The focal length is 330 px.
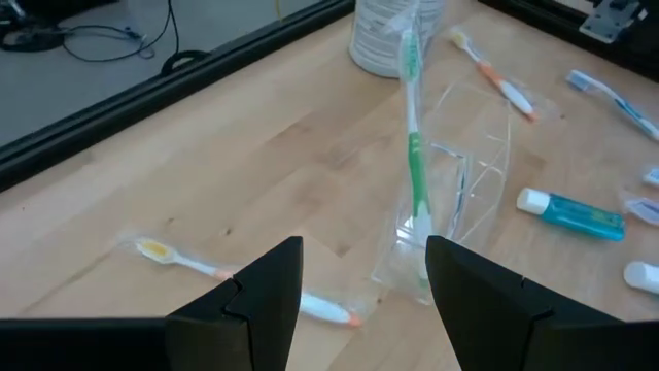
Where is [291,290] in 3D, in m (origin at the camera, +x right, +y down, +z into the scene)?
(-0.011, 0.027, 0.089)

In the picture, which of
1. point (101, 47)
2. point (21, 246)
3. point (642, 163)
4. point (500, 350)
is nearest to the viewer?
point (500, 350)

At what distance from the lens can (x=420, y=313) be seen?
26.2 centimetres

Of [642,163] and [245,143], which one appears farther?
[642,163]

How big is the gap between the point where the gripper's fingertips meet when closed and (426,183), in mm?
142

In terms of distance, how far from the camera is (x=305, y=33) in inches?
18.20

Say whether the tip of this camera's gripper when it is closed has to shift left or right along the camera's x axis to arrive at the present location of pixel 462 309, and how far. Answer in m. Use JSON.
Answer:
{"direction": "right", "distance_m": 0.022}

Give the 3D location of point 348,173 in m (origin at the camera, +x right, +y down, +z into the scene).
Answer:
(0.016, -0.015, 0.333)

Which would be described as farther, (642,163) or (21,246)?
(642,163)

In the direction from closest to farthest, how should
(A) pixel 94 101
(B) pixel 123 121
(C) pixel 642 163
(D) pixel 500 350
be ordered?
(D) pixel 500 350, (B) pixel 123 121, (C) pixel 642 163, (A) pixel 94 101

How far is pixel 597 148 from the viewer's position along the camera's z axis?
39.0cm

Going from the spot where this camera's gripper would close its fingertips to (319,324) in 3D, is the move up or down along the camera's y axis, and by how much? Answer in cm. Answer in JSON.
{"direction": "down", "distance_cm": 8.2}

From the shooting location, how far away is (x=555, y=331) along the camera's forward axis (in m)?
0.05

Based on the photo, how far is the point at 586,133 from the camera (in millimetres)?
404

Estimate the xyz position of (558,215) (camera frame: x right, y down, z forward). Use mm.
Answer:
(213, 26, 311)

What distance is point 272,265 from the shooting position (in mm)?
82

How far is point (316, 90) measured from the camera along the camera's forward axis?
40.2 centimetres

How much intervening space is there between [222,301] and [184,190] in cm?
26.6

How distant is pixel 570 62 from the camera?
49.2 centimetres

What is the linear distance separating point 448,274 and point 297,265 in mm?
41

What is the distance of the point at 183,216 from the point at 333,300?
0.15 metres

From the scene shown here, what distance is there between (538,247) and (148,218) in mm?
349

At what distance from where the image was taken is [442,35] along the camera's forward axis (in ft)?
1.64

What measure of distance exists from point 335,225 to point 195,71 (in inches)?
9.47

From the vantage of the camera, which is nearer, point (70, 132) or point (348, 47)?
point (70, 132)

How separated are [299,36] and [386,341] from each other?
39.4 centimetres

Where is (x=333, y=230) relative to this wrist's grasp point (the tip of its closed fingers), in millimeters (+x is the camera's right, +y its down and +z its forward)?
(-9, 18, 186)
